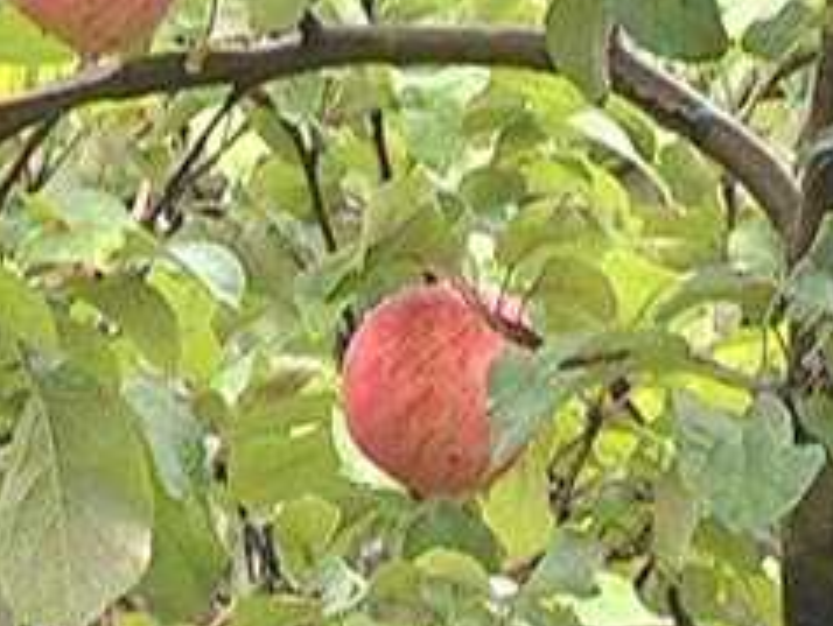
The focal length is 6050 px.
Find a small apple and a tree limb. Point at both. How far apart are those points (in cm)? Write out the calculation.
Small apple: pixel (428, 386), depth ≈ 196.2 cm
Tree limb: pixel (222, 68), depth ≈ 193.7 cm
Offset across the image ≈ 12.1 cm
Depth offset = 196.2 - 193.7 = 2.5 cm
Straight-line distance = √(offset across the image² + depth offset²) = √(12.1² + 2.5²) = 12.4 cm
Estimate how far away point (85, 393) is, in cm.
190.2
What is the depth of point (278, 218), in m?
2.382
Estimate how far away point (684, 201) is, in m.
2.243
